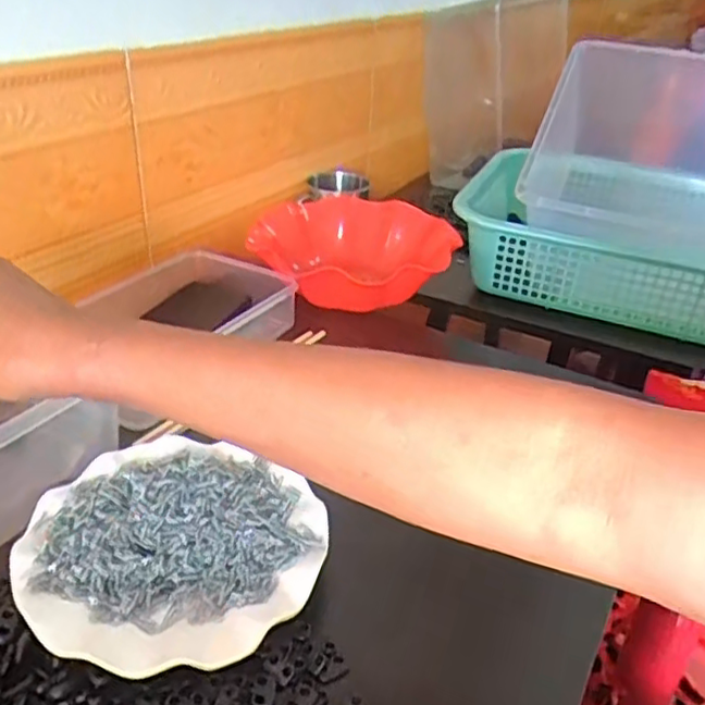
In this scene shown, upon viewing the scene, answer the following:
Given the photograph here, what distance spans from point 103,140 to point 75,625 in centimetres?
42.1

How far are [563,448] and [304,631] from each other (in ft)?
0.679

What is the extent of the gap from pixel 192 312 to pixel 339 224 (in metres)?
0.212

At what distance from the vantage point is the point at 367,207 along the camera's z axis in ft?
2.872

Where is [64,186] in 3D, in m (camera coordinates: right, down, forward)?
(-0.250, -0.144, 0.607)

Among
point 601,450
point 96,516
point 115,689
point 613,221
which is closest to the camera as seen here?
point 601,450

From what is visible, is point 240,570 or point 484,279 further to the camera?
point 484,279

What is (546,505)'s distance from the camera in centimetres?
28.9

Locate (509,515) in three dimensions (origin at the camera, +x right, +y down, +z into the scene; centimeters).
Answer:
(6.7, 6.9, 29.6)

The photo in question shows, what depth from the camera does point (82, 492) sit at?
18.22 inches

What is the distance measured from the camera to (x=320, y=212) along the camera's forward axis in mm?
867

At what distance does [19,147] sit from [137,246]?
0.165m

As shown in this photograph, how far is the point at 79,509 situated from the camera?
44.8cm

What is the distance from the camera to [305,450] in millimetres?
317

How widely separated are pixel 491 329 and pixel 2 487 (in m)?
0.504

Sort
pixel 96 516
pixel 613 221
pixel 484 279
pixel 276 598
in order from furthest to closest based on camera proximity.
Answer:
1. pixel 484 279
2. pixel 613 221
3. pixel 96 516
4. pixel 276 598

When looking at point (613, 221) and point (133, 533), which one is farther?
point (613, 221)

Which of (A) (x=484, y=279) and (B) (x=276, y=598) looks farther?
(A) (x=484, y=279)

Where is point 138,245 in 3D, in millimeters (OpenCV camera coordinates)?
(-214, -107, 697)

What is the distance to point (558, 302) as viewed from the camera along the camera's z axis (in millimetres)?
758

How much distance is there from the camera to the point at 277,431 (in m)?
0.317

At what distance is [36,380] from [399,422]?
17.0cm

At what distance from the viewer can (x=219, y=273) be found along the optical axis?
0.754m
